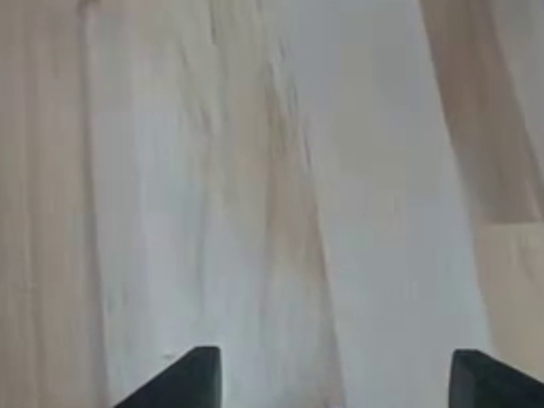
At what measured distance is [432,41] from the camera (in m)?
0.206

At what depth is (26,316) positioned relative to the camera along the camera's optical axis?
0.455ft

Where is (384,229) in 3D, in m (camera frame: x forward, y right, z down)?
(0.176, 0.029, 0.007)

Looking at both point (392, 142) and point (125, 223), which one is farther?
point (392, 142)

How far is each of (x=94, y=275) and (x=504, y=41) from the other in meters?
0.146

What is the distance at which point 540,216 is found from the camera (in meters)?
0.195

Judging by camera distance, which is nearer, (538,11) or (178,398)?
(178,398)

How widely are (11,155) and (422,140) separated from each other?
106mm

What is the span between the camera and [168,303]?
150mm

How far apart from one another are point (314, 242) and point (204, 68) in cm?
5.2

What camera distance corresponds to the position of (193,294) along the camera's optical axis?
152 mm

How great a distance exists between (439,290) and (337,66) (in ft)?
0.218

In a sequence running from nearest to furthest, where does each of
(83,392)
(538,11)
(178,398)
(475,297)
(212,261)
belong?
(178,398)
(83,392)
(212,261)
(475,297)
(538,11)

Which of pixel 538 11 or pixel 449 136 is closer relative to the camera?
pixel 449 136

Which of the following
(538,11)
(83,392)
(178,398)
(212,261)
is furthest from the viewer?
(538,11)

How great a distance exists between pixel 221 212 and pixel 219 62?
4.1 cm

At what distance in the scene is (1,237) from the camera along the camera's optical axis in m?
0.143

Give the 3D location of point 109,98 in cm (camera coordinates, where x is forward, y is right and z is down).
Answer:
(16.4, -3.8, -2.5)

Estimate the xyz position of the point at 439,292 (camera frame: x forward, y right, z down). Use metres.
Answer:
(0.174, 0.043, 0.023)

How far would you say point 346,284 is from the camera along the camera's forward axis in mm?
166

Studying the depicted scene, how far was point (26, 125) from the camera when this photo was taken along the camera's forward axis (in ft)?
0.507

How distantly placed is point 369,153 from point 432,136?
0.022 meters

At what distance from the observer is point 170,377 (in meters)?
0.091
